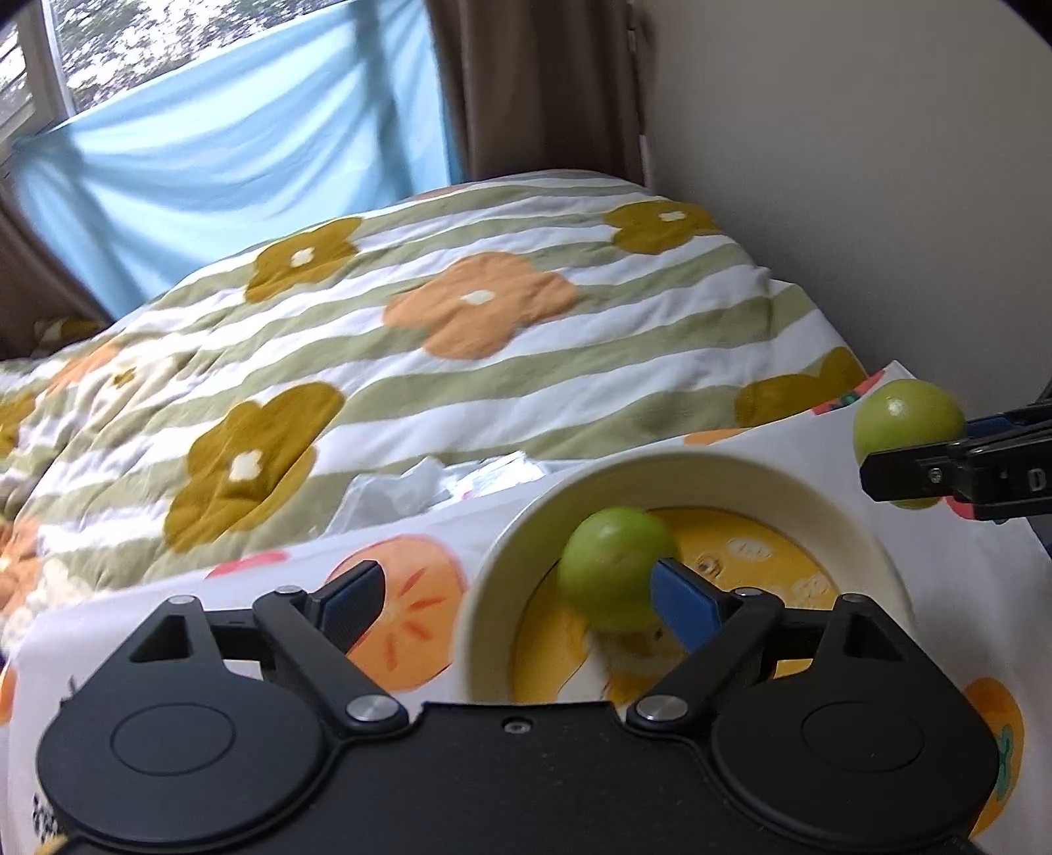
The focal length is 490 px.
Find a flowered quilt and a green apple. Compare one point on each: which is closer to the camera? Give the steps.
Flowered quilt: at (549, 316), depth ≈ 69.0 cm
Green apple: at (611, 553), depth ≈ 18.5 cm
Comparison: 18.5 < 69.0
Closer to the camera: green apple
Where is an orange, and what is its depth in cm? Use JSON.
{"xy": [403, 651], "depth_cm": 21.7}
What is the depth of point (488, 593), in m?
0.200
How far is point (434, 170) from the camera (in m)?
1.268
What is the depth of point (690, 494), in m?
0.238
